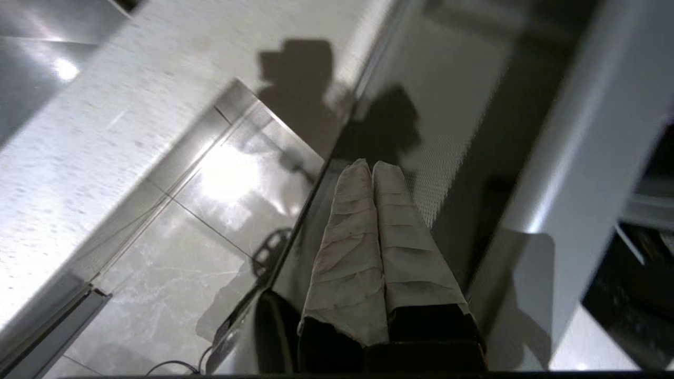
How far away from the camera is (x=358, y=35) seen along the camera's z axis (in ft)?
1.219

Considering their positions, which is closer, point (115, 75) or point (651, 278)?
point (115, 75)

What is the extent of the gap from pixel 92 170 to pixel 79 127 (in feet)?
0.137

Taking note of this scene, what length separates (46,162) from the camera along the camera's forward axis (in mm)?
318

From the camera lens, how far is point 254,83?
355mm

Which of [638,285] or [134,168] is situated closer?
[134,168]

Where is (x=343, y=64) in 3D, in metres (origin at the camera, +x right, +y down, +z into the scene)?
(0.006, -0.141, 0.372)

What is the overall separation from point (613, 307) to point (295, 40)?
0.579 meters

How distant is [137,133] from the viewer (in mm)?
333

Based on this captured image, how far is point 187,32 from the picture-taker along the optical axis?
0.334 metres

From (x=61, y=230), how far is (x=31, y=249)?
0.110ft

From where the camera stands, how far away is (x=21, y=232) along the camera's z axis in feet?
1.061

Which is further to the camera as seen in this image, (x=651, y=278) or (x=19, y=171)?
(x=651, y=278)

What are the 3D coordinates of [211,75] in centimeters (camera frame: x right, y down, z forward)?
(-12.8, -12.0, 34.4)

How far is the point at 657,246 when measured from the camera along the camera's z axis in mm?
426

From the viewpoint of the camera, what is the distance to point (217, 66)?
34.4cm

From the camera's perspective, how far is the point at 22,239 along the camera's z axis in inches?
12.78

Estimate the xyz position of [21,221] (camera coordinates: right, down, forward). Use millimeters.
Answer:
(-302, 27, 322)

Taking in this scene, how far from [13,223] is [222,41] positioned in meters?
0.266

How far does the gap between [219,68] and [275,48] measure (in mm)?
60

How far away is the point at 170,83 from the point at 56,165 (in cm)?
13.2
